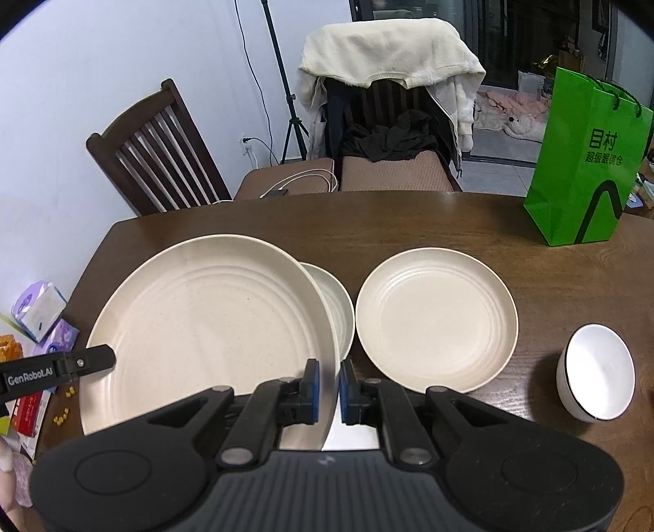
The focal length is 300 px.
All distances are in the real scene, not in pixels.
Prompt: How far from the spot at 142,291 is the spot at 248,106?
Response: About 156 centimetres.

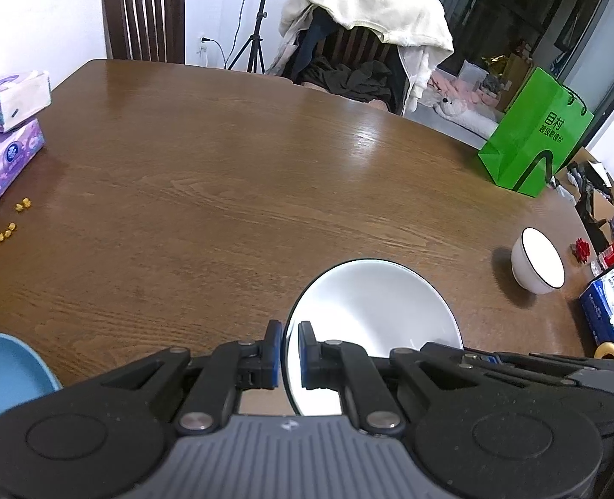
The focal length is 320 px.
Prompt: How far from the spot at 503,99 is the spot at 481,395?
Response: About 418 centimetres.

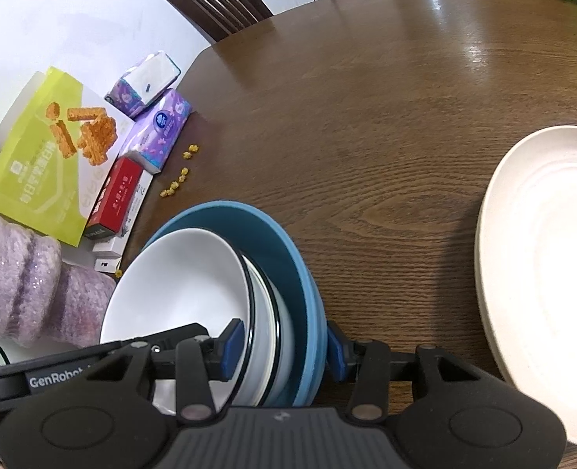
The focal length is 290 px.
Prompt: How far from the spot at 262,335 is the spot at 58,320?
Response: About 29 centimetres.

